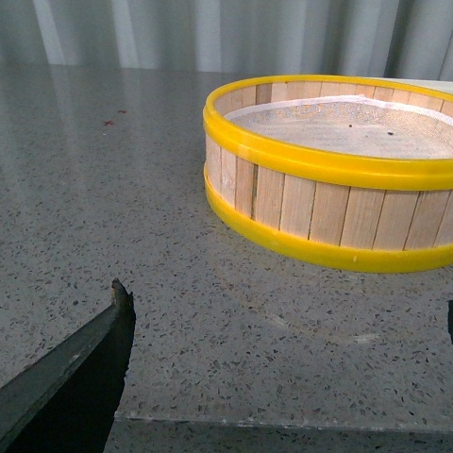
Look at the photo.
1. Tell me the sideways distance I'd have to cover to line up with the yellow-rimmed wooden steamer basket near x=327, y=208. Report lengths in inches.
right: 1.2 in
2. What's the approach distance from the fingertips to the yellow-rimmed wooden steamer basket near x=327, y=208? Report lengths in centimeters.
10.1 cm
